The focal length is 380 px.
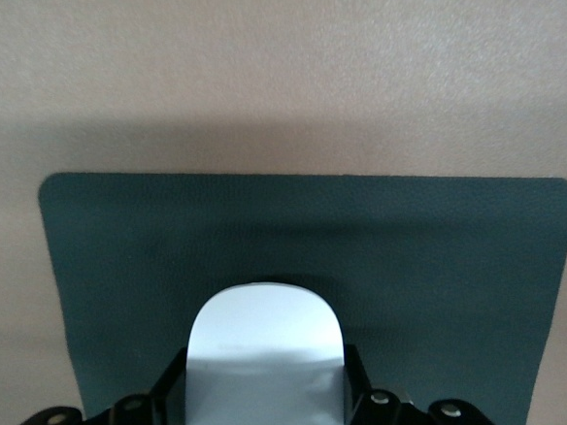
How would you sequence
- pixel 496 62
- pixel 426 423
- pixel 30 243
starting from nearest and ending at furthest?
pixel 426 423, pixel 496 62, pixel 30 243

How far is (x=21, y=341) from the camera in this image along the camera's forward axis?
0.544 feet

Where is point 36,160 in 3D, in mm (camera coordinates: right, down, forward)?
(-92, -19, 141)

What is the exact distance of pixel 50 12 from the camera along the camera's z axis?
0.126 m

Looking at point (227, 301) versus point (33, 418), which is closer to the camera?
point (33, 418)

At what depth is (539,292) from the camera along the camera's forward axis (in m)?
0.150

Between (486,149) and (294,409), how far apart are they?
11.7 centimetres

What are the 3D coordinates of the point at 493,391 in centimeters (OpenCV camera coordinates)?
(9.5, 8.1, 16.5)

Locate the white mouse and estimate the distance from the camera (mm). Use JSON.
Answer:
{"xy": [262, 357], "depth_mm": 136}

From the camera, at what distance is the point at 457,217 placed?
0.142 meters

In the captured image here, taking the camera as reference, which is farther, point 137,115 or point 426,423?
point 137,115

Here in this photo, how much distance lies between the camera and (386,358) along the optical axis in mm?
162

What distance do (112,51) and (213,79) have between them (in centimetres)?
3.5

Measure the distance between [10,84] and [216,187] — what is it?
7.9cm

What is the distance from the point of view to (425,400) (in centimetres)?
16.8

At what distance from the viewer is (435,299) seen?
152mm

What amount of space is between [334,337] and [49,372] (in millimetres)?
132

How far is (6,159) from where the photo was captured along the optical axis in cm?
14.2
